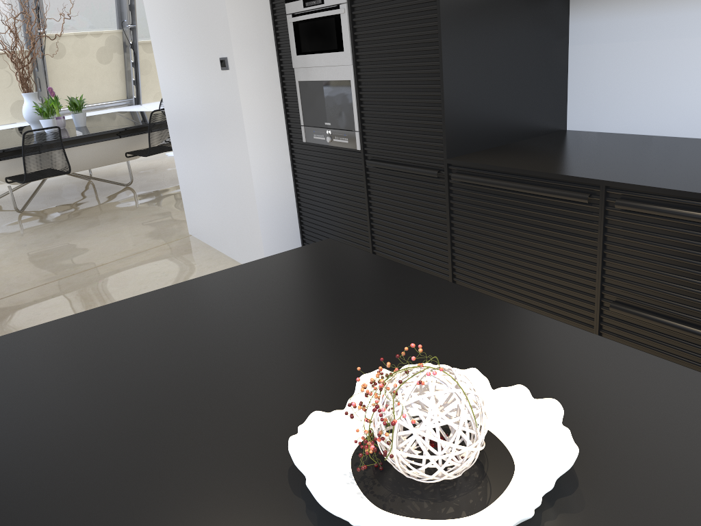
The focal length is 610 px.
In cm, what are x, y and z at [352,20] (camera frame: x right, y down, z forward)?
(1, -116, 291)

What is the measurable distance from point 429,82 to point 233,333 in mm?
1774

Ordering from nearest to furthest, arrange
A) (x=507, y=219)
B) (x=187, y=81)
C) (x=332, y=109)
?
(x=507, y=219) → (x=332, y=109) → (x=187, y=81)

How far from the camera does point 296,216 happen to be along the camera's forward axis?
3.91 meters

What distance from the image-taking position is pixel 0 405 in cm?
101

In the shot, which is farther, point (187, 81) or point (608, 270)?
point (187, 81)

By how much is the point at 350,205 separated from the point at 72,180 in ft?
20.0

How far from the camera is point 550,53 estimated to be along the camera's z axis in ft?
9.34

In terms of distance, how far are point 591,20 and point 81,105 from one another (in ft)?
19.8

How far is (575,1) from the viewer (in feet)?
9.24

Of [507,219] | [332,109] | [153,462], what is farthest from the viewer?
[332,109]

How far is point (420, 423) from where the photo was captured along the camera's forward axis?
32.2 inches

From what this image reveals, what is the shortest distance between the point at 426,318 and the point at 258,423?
0.41m

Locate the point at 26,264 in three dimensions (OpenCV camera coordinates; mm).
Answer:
(-2524, 8, 4727)

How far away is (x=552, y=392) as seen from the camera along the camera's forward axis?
2.93 feet

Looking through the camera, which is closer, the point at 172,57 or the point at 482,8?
the point at 482,8

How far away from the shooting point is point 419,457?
0.69 meters

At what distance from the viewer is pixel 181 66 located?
13.7 feet

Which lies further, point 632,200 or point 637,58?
point 637,58

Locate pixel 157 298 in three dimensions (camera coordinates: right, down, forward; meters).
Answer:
(-0.45, 0.08, 1.40)

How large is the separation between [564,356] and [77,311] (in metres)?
3.36

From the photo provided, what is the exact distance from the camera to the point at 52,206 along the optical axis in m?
6.68

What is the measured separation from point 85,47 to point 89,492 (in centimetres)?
1011
